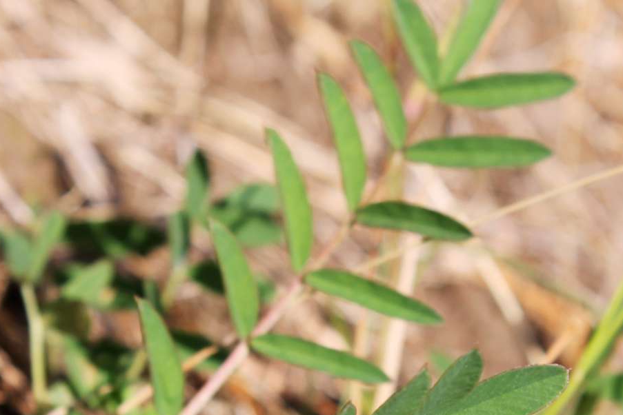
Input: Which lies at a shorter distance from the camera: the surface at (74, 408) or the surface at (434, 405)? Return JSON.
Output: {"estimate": "surface at (434, 405)"}
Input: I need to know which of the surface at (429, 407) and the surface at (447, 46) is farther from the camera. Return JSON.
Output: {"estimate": "surface at (447, 46)"}
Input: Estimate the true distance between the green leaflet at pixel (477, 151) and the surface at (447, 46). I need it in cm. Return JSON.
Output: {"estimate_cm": 1.7}
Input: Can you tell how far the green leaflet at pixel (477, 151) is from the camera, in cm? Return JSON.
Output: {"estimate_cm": 20.1}
